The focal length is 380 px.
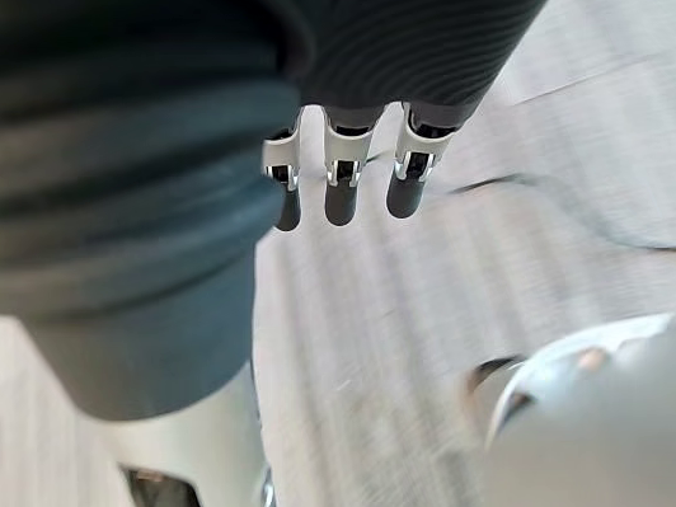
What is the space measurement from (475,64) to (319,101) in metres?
0.03

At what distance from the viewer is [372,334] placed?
0.60 m

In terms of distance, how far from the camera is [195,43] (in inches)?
1.71

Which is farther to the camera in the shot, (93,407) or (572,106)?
(572,106)

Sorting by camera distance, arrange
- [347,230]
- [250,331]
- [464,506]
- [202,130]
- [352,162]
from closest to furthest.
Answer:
[202,130] → [250,331] → [352,162] → [464,506] → [347,230]

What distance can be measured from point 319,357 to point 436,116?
542mm

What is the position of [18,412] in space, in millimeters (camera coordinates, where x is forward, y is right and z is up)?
(803, -707, -352)

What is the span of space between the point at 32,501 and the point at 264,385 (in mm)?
603

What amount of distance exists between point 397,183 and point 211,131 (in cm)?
14.4

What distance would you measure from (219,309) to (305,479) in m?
0.62

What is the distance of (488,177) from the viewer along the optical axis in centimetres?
59.5

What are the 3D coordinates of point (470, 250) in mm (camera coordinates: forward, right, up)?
(581, 194, 3)

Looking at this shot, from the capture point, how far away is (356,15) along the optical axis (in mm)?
61

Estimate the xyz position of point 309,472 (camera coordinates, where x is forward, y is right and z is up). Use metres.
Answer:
(0.586, -0.044, -0.333)

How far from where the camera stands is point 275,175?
143 mm

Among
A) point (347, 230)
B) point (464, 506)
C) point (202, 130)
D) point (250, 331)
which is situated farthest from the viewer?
point (347, 230)

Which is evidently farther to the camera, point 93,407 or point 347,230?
point 347,230

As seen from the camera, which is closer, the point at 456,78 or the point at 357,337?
the point at 456,78

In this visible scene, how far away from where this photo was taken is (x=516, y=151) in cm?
58.9

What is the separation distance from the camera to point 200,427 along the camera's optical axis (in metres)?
0.06

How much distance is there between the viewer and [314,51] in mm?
62

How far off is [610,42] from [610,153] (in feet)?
0.54

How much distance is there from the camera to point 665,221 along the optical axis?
521mm
